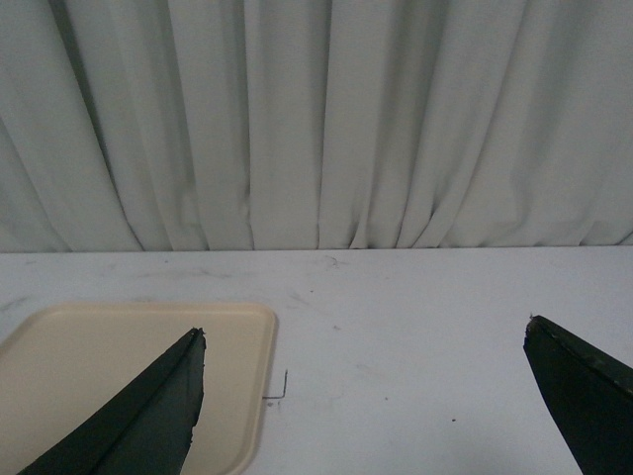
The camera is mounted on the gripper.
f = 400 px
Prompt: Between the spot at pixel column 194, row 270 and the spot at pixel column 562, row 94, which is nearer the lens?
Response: spot at pixel column 562, row 94

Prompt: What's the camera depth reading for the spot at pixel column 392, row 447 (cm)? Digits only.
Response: 34

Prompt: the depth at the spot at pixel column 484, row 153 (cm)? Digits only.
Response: 52

